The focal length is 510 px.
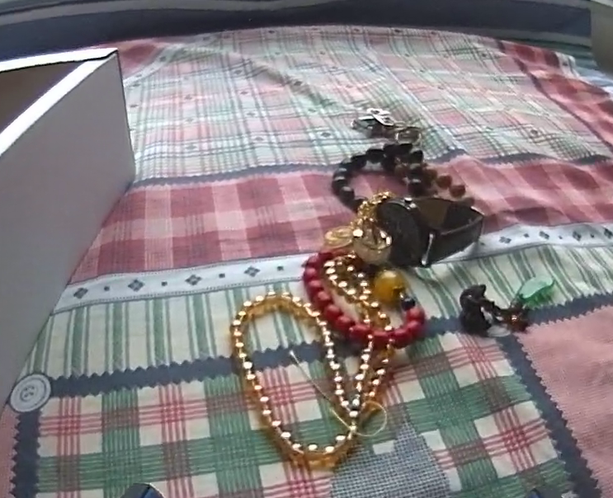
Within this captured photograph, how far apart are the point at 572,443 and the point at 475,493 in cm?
5.7

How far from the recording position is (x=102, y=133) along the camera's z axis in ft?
0.99

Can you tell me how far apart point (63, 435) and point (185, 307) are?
0.308 ft

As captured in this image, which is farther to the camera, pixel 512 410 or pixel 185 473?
pixel 512 410

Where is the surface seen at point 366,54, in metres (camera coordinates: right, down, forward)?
(0.067, -0.237, 0.580)

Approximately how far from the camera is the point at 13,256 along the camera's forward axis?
0.22 m

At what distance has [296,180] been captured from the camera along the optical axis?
358mm

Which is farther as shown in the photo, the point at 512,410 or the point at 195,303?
the point at 195,303

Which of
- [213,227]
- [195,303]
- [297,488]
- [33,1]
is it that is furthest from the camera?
[33,1]

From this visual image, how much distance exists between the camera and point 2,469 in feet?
0.60

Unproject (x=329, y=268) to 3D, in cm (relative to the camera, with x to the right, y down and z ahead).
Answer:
(1.3, 1.1, 27.8)

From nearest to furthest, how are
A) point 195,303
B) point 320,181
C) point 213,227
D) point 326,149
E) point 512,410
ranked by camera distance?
point 512,410
point 195,303
point 213,227
point 320,181
point 326,149

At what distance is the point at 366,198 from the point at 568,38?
60.5 centimetres

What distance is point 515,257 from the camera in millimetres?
305

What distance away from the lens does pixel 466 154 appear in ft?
1.27

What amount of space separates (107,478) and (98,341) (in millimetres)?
77

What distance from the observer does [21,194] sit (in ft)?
0.72

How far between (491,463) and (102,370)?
189mm

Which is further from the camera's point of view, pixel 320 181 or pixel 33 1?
pixel 33 1

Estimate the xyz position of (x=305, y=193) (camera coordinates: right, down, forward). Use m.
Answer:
(-0.001, -0.038, 0.344)

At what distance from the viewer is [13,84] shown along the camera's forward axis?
0.30m

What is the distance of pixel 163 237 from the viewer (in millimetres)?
309

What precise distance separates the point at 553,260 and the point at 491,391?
4.83 inches
